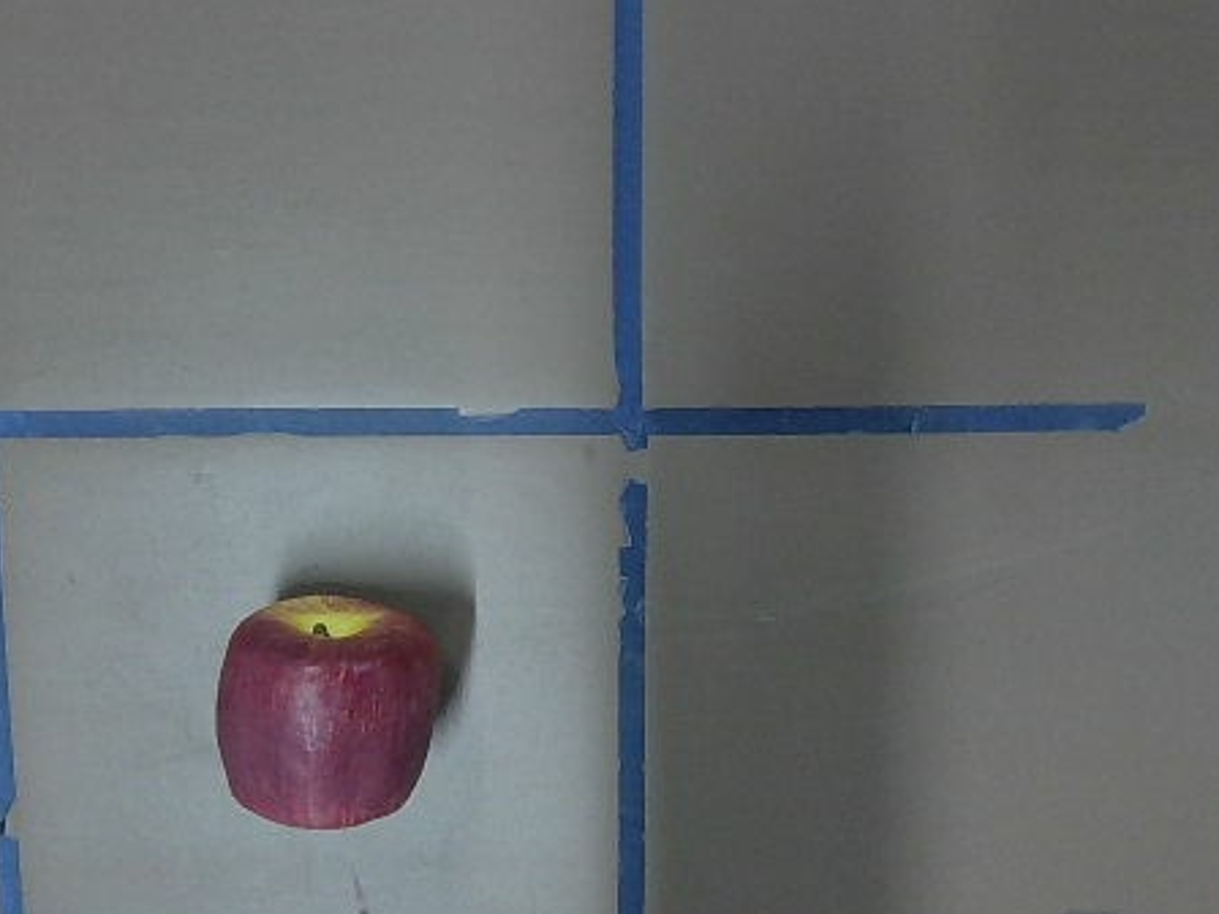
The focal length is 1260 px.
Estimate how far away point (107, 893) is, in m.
0.49
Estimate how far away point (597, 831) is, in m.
0.48
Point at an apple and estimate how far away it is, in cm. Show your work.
Location: (330, 681)
Endpoints: (330, 597), (330, 828)
Size in the image = 828 - 597 = 231 px
Real size ≈ 8.1 cm
Depth = focal length × real size / size in the image = 1260 × 8.1 / 231 = 44.2 cm
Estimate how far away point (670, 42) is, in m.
0.44
